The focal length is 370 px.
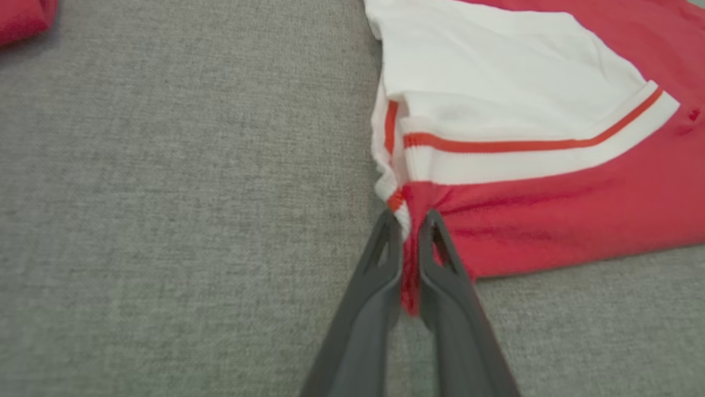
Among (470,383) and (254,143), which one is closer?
(470,383)

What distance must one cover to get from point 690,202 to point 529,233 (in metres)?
0.085

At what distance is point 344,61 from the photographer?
0.519 feet

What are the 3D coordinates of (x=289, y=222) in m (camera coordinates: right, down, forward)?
(-0.019, 0.007, 0.116)

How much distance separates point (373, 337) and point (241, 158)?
0.081m

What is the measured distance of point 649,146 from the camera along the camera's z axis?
14.9 cm

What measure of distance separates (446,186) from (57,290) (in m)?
0.110

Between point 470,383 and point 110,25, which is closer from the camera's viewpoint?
point 470,383

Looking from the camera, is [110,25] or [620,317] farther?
[110,25]

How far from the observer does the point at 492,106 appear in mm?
140

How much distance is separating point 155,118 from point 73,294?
6.0 centimetres

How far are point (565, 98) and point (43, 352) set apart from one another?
20.1 centimetres

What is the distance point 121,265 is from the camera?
105mm

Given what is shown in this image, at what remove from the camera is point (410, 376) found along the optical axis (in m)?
0.097

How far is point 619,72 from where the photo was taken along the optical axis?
170 millimetres

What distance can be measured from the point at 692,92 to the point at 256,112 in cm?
22.7

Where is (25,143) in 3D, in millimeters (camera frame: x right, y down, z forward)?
(-100, -17, 121)

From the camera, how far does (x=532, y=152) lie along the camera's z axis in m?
0.131

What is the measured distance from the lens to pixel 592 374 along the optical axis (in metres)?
0.101

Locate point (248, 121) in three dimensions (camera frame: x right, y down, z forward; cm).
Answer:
(-3.6, -2.7, 13.4)

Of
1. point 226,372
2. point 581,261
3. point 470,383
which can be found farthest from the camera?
point 581,261

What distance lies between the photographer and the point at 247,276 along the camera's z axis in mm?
106

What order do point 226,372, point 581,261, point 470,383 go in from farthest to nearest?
point 581,261, point 226,372, point 470,383
